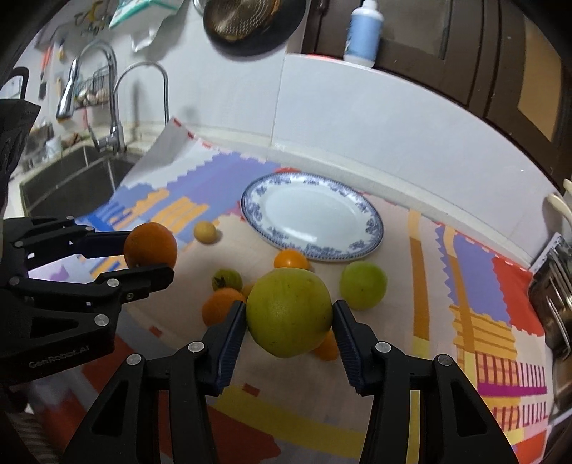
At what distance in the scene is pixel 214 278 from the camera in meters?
0.196

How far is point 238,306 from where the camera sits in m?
0.109

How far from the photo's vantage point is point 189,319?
0.594ft

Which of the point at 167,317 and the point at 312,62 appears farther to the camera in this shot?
the point at 312,62

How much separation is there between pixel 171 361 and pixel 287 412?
12.0 cm

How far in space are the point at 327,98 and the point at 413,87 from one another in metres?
0.159

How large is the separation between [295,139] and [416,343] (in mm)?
404

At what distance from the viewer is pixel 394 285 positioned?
0.251 m

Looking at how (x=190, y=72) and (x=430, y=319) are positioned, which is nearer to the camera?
(x=430, y=319)

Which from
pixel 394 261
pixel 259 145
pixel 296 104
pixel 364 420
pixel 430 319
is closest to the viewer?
pixel 364 420

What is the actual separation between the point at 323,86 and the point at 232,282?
362 millimetres

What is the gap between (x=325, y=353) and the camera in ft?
0.528

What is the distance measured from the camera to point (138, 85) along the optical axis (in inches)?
16.47

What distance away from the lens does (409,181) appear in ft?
1.204

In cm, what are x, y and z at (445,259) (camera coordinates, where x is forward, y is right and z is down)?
(30.9, 26.9, 2.4)

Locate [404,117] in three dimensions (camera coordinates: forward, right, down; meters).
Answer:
(0.298, 0.202, -0.223)

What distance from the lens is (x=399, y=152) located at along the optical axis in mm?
342

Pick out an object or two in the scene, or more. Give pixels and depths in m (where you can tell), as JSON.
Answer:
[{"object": "big yellow-green fruit", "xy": [289, 312], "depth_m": 0.101}, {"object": "patterned cloth", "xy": [501, 286]}]
